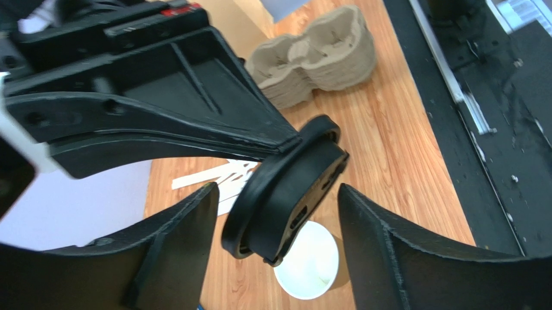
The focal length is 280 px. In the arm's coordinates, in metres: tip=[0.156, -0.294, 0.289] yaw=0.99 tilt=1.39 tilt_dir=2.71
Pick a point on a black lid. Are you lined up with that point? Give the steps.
Black lid: pixel (285, 193)
Where the gripper would land if lowered vertically: (415, 253)
Offset right in the image ≈ 0.022 m (measured parallel to the ground, though from here the point appears left of the landing spot)
Offset up in the image ≈ -0.012 m (measured parallel to the ground, though from here the point appears above the landing spot)
Image right, in the arm's axes = (cos(yaw), sin(yaw)) = (cos(0.99), sin(0.99)) = (0.549, 0.836)
Image up, in the arm's axes = (-sin(yaw), cos(yaw)) = (-0.836, 0.549)
Move = offset right · image right + offset up · image up = 0.022 · (0.549, 0.836) + (-0.012) · (-0.836, 0.549) = (0.022, 0.012) m
Target = tip + move = (0.156, -0.294) + (0.022, 0.012) = (0.178, -0.282) m
Distance to move = √(0.022² + 0.012²) = 0.025 m
Lined up (within 0.02 m)? 0.025 ≥ 0.02, so no
